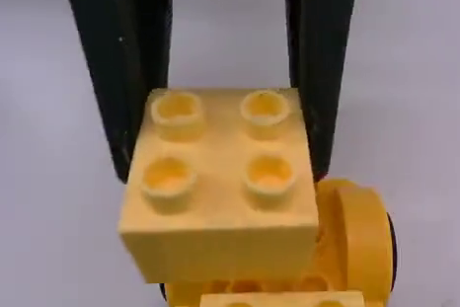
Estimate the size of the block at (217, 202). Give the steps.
Real span ~ 3.8 cm
Endpoints: (216, 90), (219, 278)
Span in the image = sqrt((219 - 216)**2 + (278 - 90)**2) = 188 px
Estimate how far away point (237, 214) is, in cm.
6.3
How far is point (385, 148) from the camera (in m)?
0.163
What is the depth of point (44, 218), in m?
0.135
